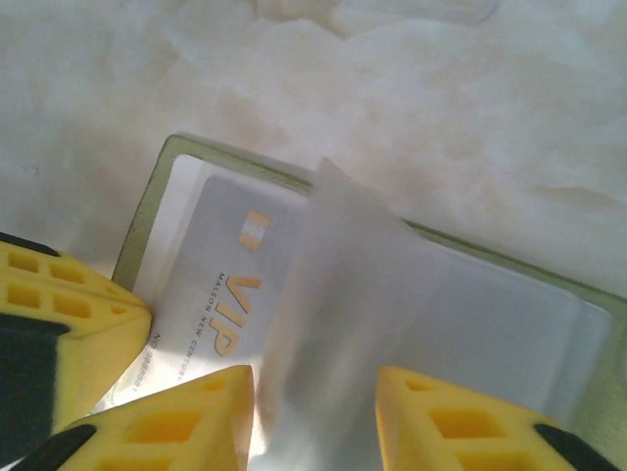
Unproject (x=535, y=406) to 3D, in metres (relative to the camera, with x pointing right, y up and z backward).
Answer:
(0.060, -0.045, -0.103)

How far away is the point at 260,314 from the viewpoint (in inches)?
5.08

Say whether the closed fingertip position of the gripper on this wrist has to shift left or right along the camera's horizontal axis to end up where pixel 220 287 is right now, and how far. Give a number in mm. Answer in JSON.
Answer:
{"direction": "left", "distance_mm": 33}

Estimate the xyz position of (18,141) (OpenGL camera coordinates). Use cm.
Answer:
(-12.3, 4.1, -15.9)

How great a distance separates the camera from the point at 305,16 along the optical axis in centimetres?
13.7

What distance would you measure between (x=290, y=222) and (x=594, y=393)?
10.1 centimetres

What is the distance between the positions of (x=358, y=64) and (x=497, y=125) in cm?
5.0

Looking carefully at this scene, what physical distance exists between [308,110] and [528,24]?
0.246 feet

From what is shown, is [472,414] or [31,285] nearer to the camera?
[472,414]

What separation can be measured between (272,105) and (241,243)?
5.0 centimetres

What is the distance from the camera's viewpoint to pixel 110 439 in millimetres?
60

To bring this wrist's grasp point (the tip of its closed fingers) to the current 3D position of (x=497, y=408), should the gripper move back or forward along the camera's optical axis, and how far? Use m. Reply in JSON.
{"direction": "back", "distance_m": 0.024}

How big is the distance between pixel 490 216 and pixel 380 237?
35 mm

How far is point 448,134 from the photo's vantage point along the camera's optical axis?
12.3cm

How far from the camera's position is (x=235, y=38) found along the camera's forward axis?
142mm

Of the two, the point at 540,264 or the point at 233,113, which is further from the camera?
the point at 233,113

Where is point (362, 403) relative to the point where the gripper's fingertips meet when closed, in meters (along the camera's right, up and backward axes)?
(0.014, -0.014, -0.023)

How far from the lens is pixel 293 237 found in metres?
0.13

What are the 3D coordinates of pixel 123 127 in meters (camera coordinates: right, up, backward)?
(-0.074, 0.044, -0.149)

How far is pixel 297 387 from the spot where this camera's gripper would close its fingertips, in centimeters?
2.9

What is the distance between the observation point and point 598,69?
11.6 centimetres

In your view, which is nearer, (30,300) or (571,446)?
(571,446)

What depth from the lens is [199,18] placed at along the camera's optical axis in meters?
0.15

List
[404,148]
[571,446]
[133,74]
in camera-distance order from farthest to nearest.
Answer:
1. [133,74]
2. [404,148]
3. [571,446]

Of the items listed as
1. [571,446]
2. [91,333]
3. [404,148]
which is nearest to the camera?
[571,446]

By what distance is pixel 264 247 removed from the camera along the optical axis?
13.2 cm

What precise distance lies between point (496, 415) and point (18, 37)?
219 mm
